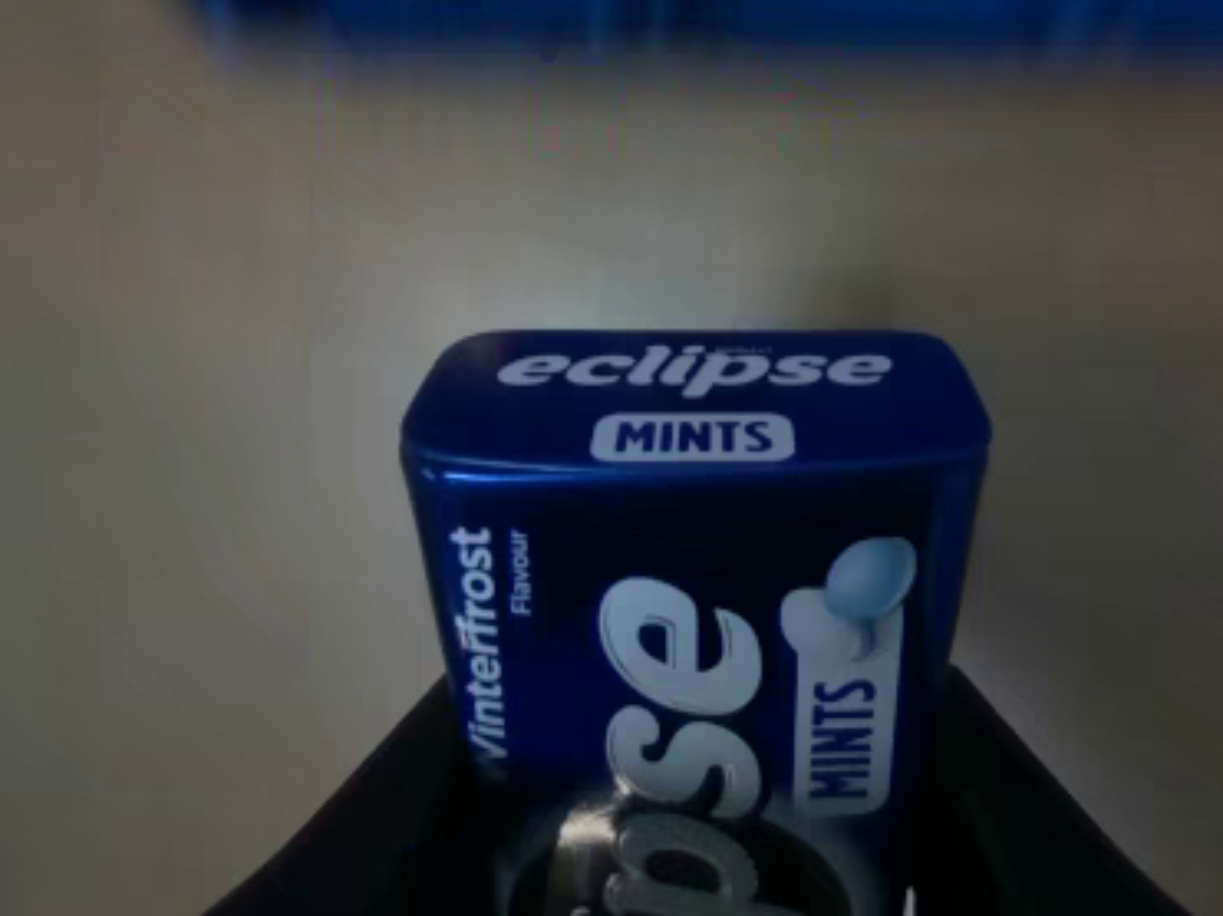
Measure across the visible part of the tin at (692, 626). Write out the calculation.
Actual span ≈ 3.2 cm
Opposite edges: (440, 626), (954, 626)
Apparent span = 954 − 440 = 514 px
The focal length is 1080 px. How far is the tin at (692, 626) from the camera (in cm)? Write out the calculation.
Distance from the camera = focal length × actual span ÷ apparent span = 1080 × 3.2 ÷ 514 = 6.7 cm
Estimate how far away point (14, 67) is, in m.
0.29
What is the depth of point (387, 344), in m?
0.28
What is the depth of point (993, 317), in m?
0.27
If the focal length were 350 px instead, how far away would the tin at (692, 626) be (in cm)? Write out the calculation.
Distance from the camera = focal length × actual span ÷ apparent span = 350 × 3.2 ÷ 514 = 2.2 cm
